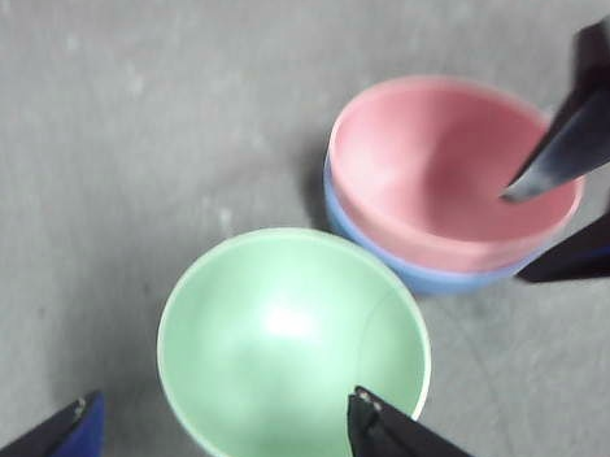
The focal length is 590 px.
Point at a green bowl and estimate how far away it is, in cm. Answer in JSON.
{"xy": [291, 348], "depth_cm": 38.7}
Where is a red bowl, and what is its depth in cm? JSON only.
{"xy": [445, 164], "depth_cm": 43.9}
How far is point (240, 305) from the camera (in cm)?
38.4
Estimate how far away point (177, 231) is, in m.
0.45
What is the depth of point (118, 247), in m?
0.44
